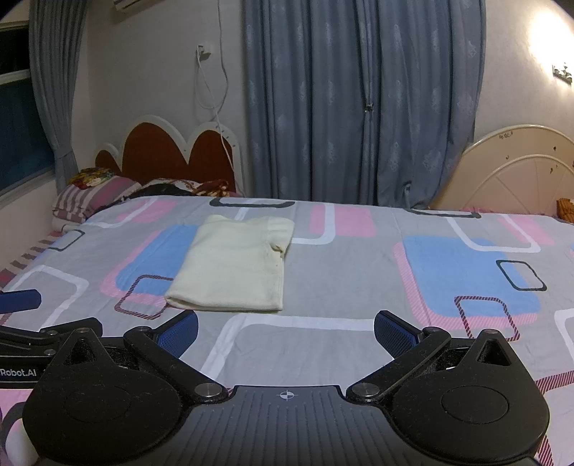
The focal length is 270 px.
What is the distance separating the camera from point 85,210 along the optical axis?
1318 millimetres

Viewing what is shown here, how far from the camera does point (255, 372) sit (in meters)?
0.281

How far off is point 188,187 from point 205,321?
4.310 feet

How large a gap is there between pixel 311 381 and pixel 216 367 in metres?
0.112

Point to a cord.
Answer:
(224, 72)

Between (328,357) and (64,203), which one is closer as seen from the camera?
(328,357)

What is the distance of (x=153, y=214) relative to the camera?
27.11 inches

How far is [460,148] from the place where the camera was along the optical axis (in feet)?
3.838

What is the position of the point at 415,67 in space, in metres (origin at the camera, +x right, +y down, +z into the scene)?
(0.692, -0.965, 1.061)

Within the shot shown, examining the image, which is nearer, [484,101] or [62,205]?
[484,101]

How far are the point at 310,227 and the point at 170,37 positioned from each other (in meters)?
1.773

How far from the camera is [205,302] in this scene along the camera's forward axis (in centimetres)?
36.8

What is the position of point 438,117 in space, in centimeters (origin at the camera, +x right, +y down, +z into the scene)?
(84.2, -71.9, 116.8)

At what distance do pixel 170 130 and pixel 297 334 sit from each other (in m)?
1.730

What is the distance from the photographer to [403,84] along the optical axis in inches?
44.70

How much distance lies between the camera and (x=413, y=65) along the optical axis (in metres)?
1.059

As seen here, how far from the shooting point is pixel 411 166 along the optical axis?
130.1cm

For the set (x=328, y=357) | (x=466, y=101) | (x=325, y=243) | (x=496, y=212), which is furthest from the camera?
(x=496, y=212)
